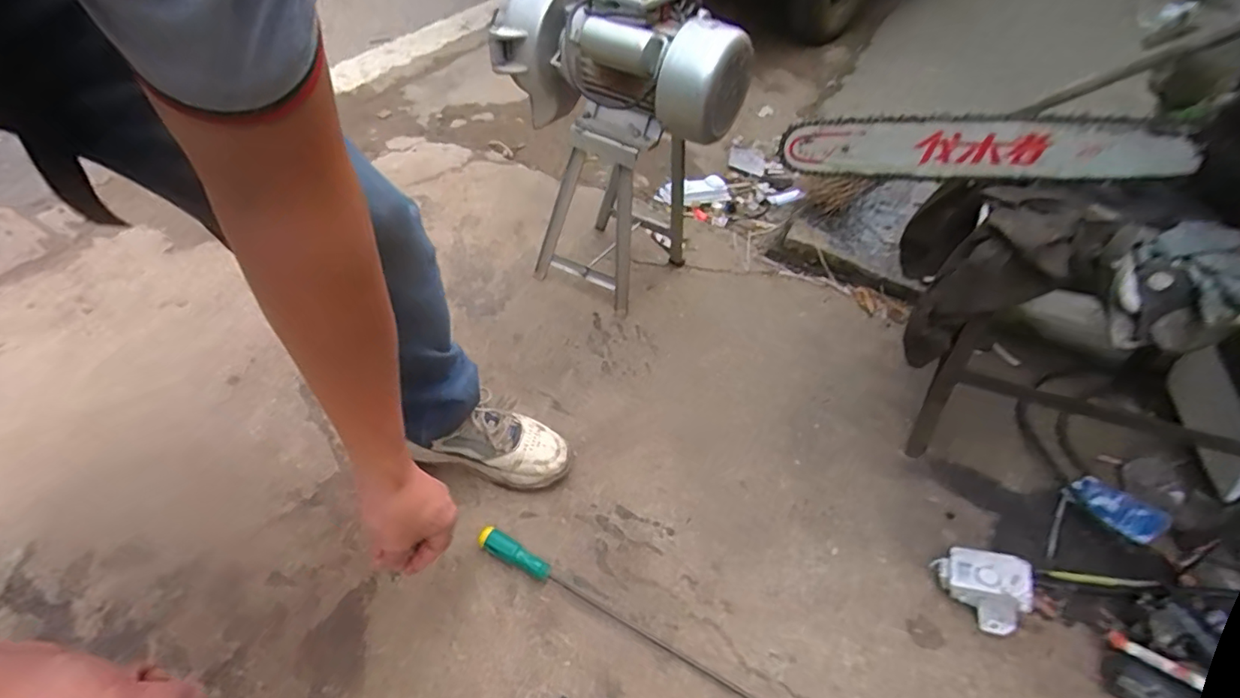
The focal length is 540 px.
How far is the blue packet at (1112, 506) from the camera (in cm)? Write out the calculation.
Edge pixels: (1066, 486), (1163, 533)
Actual size ≈ 15.3 cm
Size in the image = √((1163 − 1066)² + (533 − 486)²) = 108 px
Depth = focal length × actual size ÷ size in the image = 540 × 15.3 ÷ 108 = 76.5 cm
